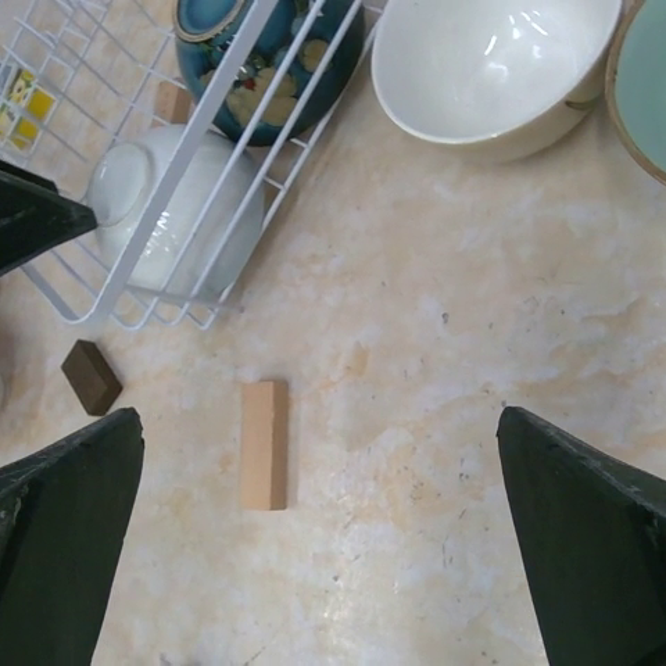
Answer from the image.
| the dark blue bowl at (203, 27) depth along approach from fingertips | 26.8 centimeters |
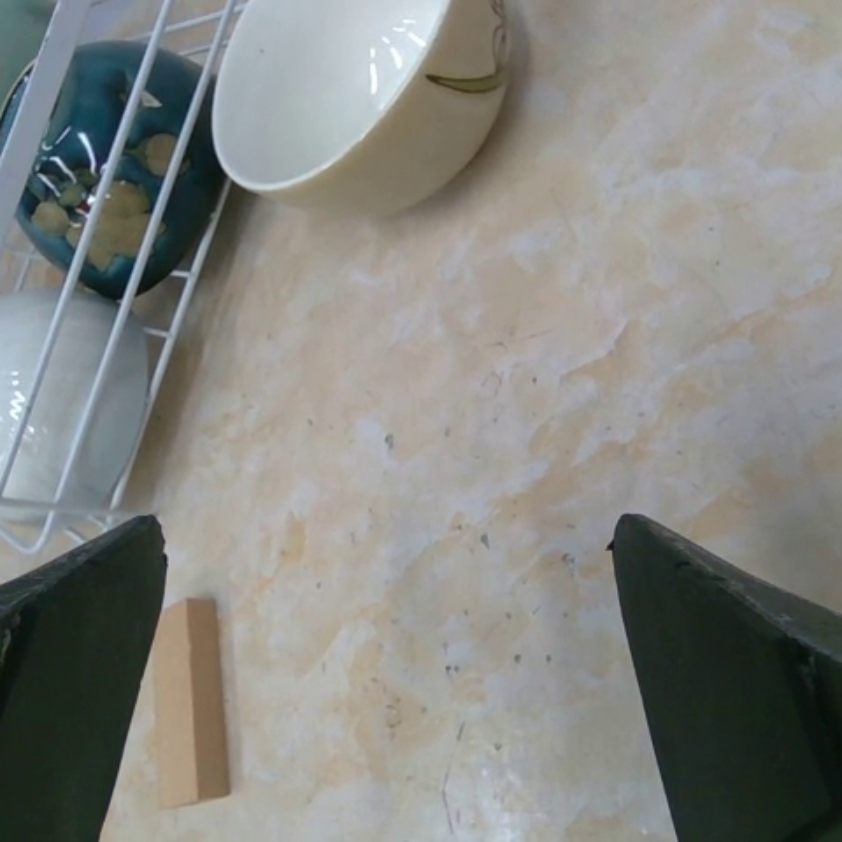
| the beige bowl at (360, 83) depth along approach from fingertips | 22.3 centimeters |
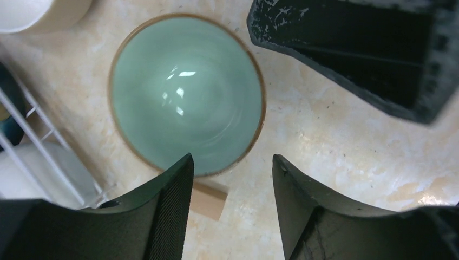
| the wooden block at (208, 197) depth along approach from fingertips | 1.9 centimeters |
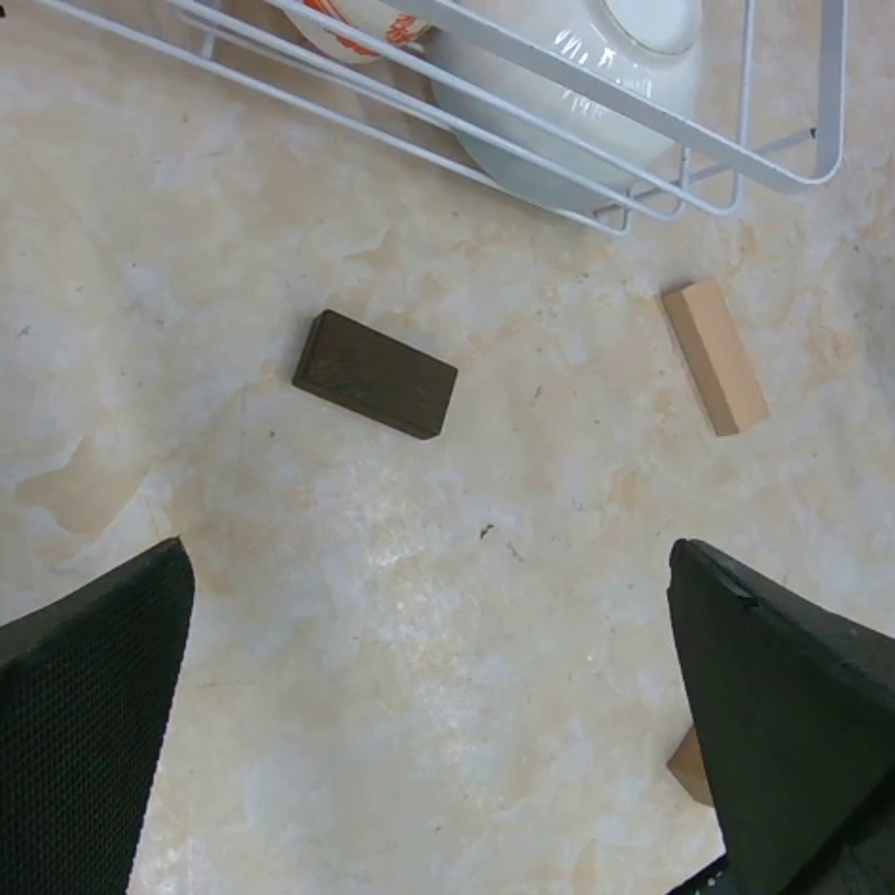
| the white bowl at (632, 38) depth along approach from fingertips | 21.9 centimeters |
